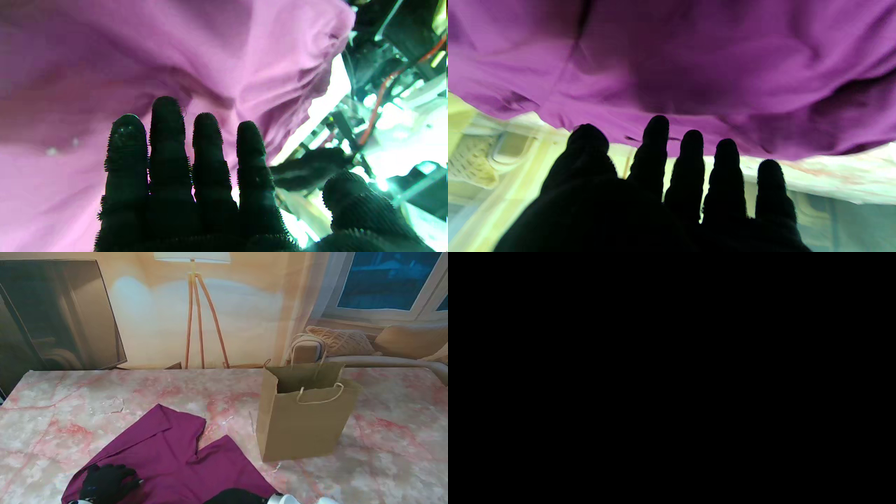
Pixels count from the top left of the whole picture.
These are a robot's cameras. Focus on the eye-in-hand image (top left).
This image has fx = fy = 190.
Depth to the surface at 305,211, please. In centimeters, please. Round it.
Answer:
Around 147 centimeters
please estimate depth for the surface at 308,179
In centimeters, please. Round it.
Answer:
Around 30 centimeters
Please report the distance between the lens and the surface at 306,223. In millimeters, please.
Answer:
Around 1369 millimeters
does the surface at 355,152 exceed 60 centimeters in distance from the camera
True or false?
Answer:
False
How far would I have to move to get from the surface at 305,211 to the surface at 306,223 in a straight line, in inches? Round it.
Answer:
Around 4 inches
